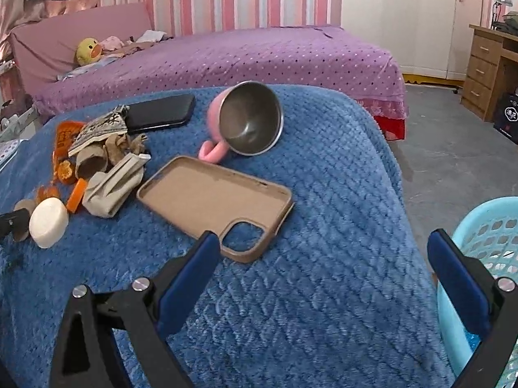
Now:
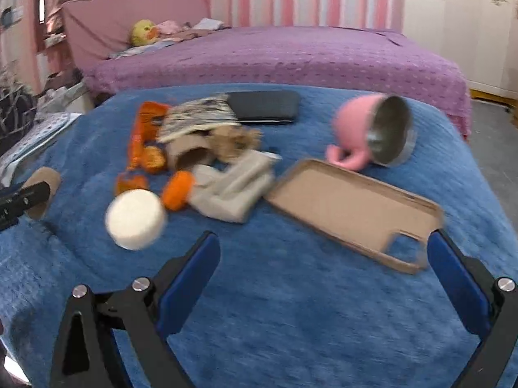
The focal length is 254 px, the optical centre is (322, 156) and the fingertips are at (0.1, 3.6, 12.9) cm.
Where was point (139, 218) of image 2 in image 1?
[47, 221]
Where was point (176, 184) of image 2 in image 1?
[77, 190]
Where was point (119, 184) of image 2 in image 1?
[39, 196]
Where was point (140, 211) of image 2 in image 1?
[48, 215]
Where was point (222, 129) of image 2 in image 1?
[111, 138]
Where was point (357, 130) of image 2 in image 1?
[214, 123]
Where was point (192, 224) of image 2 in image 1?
[84, 223]
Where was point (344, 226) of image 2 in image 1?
[194, 216]
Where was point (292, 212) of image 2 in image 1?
[153, 205]
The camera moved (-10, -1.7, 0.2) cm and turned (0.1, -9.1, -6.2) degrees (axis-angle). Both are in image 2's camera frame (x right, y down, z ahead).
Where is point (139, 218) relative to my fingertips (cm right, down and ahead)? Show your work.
Same point in image 1: (47, 221)
Lens distortion: too large to triangulate
Depth by eye: about 17.2 cm
Right of the camera: about -15.8 cm
Down from the camera: about 5.3 cm
From the fingertips = (right, down, depth) - fingertips = (-15.8, 5.3, 17.2) - (0.1, 3.6, 12.9) = (-15.9, 1.7, 4.3) cm
Between the fingers? no
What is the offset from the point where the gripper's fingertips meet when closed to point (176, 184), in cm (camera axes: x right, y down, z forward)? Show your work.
Same point in image 1: (77, 190)
Lens distortion: too large to triangulate
Depth by eye: about 20.8 cm
Right of the camera: about -13.5 cm
Down from the camera: about 2.5 cm
From the fingertips = (right, down, depth) - fingertips = (-13.5, 2.5, 20.8) - (0.1, 3.6, 12.9) = (-13.6, -1.1, 7.9) cm
Between the fingers? no
